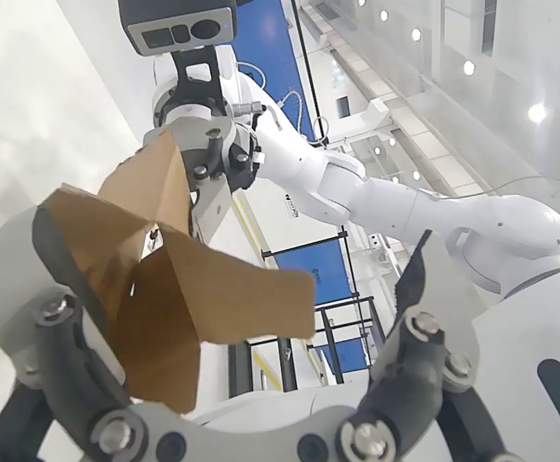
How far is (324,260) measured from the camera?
4.25 meters

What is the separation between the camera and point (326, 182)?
52.0cm

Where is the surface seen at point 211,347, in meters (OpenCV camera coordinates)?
(-0.450, 0.775, 2.194)

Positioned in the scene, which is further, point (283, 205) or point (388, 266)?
point (388, 266)

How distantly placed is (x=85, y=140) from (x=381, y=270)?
539.1cm

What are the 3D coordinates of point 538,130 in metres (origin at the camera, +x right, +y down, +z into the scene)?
(3.048, -1.182, 4.050)

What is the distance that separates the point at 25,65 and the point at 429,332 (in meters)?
0.47

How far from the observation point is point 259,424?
0.46 metres

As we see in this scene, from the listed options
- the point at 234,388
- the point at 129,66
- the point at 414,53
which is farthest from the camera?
the point at 414,53

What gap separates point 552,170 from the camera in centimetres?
405.6

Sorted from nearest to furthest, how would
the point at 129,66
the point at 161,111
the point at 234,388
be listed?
the point at 161,111 < the point at 129,66 < the point at 234,388

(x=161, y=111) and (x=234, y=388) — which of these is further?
(x=234, y=388)

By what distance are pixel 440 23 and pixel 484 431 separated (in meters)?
5.95

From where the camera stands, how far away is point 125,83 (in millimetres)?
1922

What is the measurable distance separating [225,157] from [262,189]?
3688mm

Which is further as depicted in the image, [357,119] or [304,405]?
[357,119]

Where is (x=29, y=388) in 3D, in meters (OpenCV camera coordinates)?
(-0.056, 0.036, 0.069)

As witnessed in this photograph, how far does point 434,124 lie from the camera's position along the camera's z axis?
5449mm

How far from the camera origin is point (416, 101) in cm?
565.2

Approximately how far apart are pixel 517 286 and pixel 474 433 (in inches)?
18.47

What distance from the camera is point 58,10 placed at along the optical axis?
0.42m

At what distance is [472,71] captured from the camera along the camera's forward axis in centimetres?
458.4

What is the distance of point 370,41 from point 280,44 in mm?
4298
